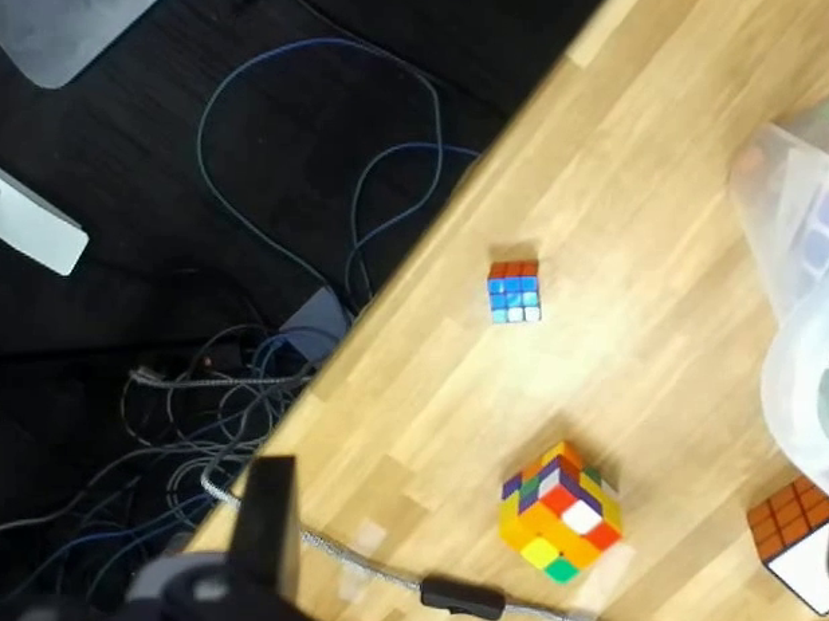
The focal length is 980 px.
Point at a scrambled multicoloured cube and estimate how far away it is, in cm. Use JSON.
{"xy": [556, 498], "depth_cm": 60.5}
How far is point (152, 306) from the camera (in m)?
1.531
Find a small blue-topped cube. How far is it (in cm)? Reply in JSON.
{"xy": [514, 276], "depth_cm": 59.3}
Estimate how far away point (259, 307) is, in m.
1.513
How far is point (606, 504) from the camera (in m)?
0.637
